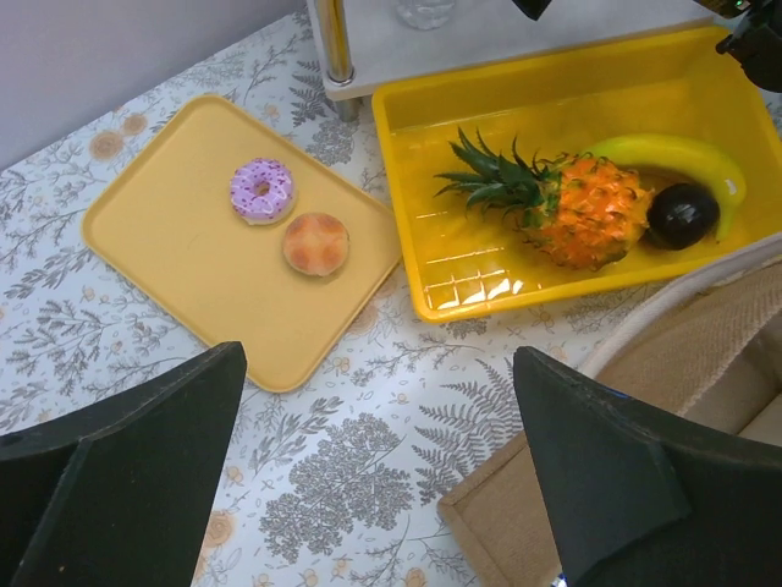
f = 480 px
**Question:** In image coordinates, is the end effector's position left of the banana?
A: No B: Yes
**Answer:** B

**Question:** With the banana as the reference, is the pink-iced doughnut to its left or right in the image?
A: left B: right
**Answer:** A

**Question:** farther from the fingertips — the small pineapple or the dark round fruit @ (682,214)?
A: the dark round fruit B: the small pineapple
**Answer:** A

